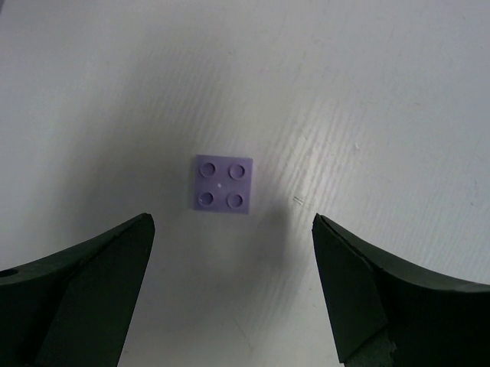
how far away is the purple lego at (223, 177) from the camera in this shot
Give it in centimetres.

16.5

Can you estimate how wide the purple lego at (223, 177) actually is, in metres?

0.030

